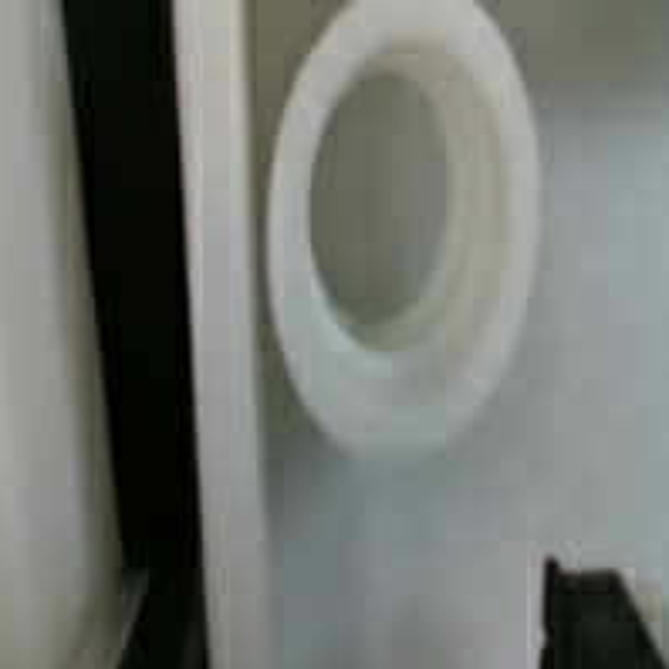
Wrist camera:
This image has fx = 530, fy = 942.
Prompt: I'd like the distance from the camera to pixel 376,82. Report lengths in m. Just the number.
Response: 0.085

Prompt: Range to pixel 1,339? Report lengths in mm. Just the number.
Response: 63

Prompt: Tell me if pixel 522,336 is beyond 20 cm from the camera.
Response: nope

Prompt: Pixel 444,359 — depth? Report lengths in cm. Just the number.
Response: 6.9

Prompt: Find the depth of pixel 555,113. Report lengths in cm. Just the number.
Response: 8.9

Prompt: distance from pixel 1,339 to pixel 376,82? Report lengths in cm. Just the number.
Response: 5.6

